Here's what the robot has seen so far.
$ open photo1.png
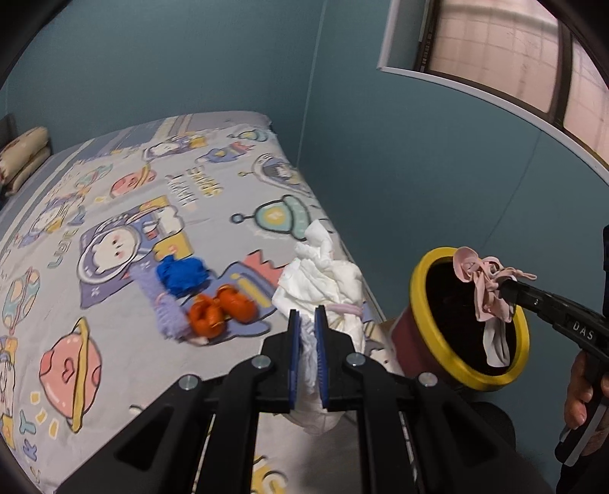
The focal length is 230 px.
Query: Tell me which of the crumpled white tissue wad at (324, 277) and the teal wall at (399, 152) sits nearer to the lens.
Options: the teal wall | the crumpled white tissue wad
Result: the crumpled white tissue wad
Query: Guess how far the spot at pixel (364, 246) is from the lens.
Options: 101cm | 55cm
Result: 101cm
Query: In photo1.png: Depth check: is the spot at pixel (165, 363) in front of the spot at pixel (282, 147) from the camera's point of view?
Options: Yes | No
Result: Yes
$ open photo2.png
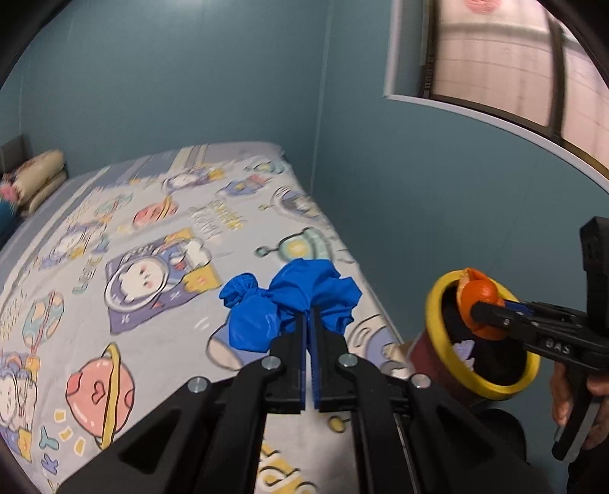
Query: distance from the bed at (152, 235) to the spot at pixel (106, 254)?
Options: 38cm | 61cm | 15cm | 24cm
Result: 15cm
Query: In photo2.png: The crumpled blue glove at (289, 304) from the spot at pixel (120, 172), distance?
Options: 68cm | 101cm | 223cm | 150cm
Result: 150cm
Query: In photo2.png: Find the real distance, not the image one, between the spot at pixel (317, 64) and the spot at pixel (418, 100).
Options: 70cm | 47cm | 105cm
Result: 105cm
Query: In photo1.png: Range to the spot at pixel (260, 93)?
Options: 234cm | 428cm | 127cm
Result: 127cm
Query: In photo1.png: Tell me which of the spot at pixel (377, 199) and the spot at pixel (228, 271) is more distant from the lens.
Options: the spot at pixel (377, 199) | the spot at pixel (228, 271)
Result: the spot at pixel (377, 199)
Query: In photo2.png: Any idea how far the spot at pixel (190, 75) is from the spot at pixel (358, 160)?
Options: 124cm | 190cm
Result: 124cm
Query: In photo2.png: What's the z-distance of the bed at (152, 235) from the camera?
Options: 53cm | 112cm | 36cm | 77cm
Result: 53cm
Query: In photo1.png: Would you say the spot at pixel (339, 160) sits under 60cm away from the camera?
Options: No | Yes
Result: No
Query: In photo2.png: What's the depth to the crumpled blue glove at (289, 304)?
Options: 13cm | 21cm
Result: 13cm
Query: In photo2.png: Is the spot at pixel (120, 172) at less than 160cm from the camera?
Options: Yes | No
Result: Yes
